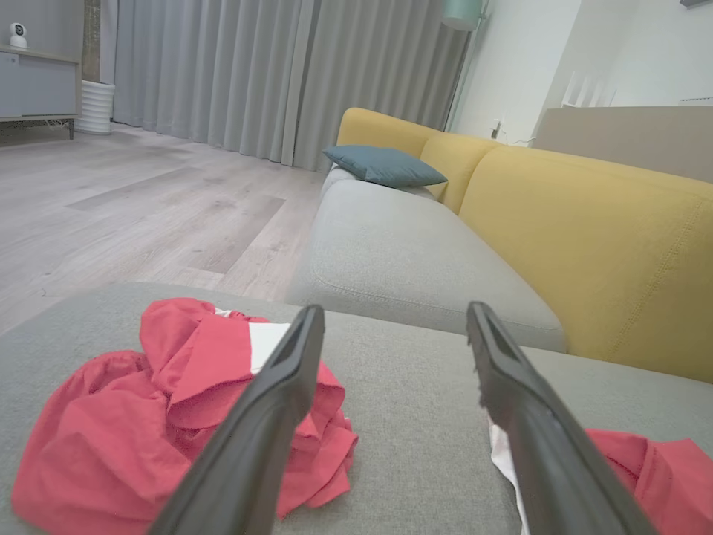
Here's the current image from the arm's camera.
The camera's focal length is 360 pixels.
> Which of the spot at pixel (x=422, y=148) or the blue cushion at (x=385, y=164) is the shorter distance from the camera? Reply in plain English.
Between the spot at pixel (x=422, y=148) and the blue cushion at (x=385, y=164), the one that comes first in depth is the blue cushion at (x=385, y=164).
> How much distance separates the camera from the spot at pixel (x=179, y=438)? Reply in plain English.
From the lens, the spot at pixel (x=179, y=438) is about 22 centimeters away.
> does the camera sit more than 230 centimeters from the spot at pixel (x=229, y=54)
Yes.
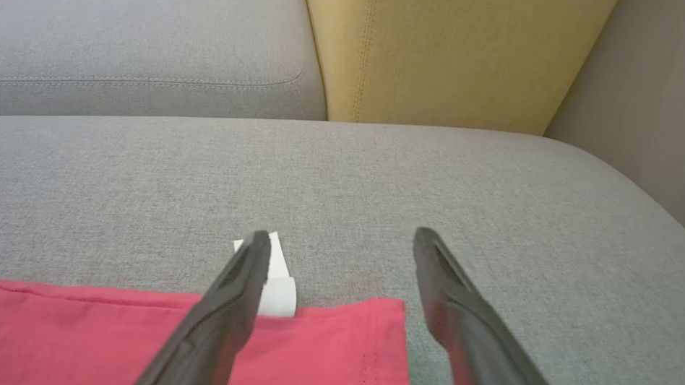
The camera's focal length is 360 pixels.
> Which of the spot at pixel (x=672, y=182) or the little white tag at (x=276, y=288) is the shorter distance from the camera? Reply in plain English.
Between the spot at pixel (x=672, y=182) and the little white tag at (x=276, y=288), the one that comes first in depth is the little white tag at (x=276, y=288).
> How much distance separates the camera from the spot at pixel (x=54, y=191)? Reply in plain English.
From the lens, the spot at pixel (x=54, y=191) is about 22 centimeters away.
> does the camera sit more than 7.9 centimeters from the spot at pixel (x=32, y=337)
Yes.
